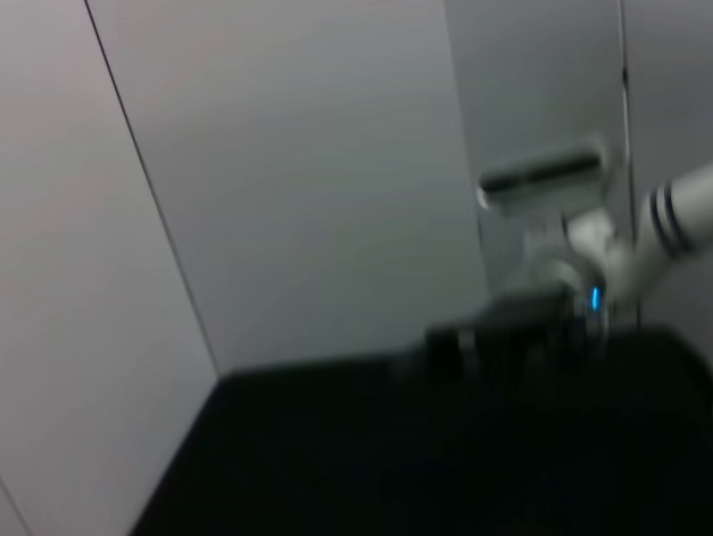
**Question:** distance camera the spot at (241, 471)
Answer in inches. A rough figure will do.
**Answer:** 31 in.

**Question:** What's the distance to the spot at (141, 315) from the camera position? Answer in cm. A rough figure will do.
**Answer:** 80 cm.

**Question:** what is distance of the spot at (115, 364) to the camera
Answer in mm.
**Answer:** 747 mm.

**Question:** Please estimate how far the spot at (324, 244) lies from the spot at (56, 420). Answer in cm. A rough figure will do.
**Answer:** 36 cm.

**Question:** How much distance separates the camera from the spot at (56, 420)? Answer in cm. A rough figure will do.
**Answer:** 66 cm.

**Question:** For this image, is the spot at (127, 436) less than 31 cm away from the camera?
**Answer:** No.

